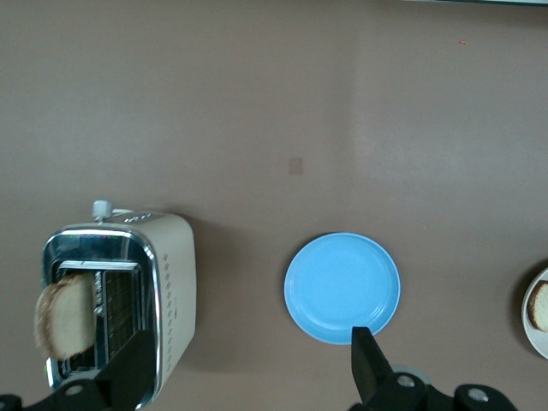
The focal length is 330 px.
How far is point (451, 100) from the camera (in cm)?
55.0
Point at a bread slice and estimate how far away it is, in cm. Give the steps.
Pixel: (63, 314)
Edge pixels: (65, 276), (65, 359)
Size in the image = 359 - 276 = 83 px
Actual size ≈ 10.0 cm
Distance from the camera = focal length * actual size / size in the image = 330 * 10.0 / 83 = 39.8 cm
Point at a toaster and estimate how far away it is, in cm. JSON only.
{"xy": [138, 253], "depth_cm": 40.9}
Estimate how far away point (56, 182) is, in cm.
58.8
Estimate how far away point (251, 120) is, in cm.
56.5
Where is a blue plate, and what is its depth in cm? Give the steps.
Pixel: (341, 287)
Edge pixels: (287, 308), (394, 267)
Size in the image = sqrt((394 - 287)^2 + (308 - 267)^2) = 115 px
Actual size ≈ 19.7 cm
Distance from the camera = focal length * actual size / size in the image = 330 * 19.7 / 115 = 56.5 cm
